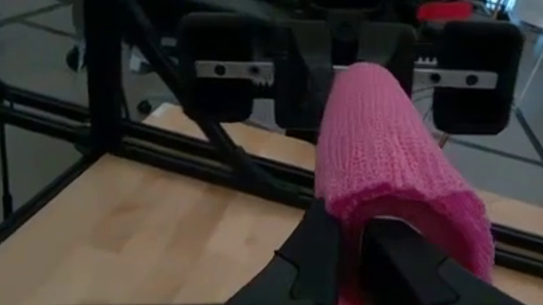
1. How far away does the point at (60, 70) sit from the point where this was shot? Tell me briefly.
It's roughly 247.0 centimetres from the lens.
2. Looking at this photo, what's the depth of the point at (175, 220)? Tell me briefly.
Close to 56.7 centimetres.
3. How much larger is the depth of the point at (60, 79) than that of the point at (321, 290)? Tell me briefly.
Roughly 232.3 centimetres.
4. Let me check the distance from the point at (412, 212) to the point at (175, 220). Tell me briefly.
Just about 50.6 centimetres.
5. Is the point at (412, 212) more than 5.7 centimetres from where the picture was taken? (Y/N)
Y.
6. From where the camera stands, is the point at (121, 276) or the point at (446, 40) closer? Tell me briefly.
Looks like the point at (446, 40).
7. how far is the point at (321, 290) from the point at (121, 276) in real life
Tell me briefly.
46.7 centimetres
